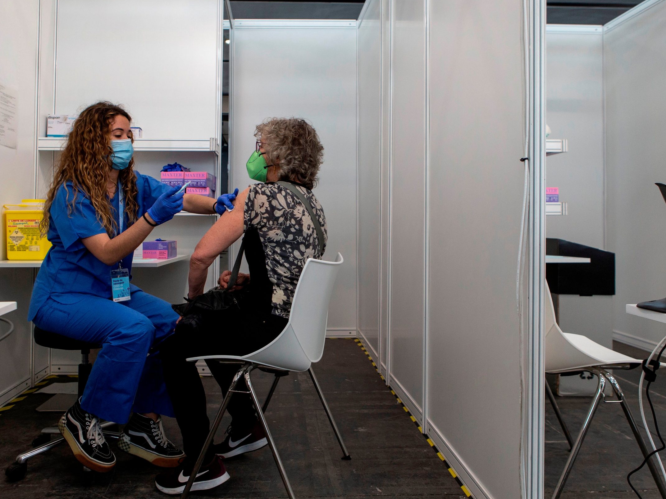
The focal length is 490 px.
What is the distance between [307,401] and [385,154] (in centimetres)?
158

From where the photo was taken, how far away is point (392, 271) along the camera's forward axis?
2.90 metres

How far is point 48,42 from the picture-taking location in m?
3.12

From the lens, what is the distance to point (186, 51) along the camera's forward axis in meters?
3.26

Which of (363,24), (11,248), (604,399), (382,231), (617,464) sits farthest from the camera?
(363,24)

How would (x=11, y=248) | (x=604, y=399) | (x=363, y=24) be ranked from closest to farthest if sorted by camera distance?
(x=604, y=399), (x=11, y=248), (x=363, y=24)

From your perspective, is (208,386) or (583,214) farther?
(583,214)

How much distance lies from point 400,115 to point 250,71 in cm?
205

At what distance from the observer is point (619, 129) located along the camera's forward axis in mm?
3398

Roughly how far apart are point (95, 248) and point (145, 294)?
367 mm

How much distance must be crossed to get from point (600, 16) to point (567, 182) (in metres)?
1.76

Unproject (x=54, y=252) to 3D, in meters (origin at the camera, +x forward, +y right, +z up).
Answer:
(1.98, -1.10, -0.01)

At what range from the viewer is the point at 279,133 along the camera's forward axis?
184cm

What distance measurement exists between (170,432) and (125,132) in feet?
4.49

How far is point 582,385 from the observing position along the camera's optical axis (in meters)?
2.65

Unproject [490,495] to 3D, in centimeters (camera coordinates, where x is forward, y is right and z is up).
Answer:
(153, 50, -79)

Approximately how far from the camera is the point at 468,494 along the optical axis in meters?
1.69

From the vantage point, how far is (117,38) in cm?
323

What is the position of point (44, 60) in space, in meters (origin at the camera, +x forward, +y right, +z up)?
(3.08, -1.77, 1.16)

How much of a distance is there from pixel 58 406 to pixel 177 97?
1966 millimetres

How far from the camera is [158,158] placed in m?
3.34

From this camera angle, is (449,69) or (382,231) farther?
(382,231)

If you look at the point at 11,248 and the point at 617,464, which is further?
the point at 11,248
